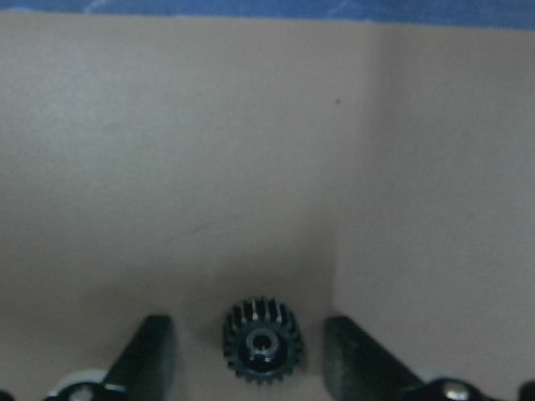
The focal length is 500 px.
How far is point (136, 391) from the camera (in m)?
0.109
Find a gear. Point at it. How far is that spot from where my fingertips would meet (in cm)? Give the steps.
Where the fingertips would meet: pixel (246, 334), depth ≈ 16.0 cm
Gear: pixel (263, 342), depth ≈ 13.9 cm
Forward = object depth - fingertip depth = 13.9 - 16.0 = -2.1 cm
Right of the fingertips ≈ 0.3 cm
Down from the fingertips ≈ -0.5 cm
Distance = √(forward² + right² + down²) = √((-2.1)² + 0.3² + (-0.5)²) = 2.2 cm
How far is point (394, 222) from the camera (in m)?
0.139
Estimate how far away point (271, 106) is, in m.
0.134
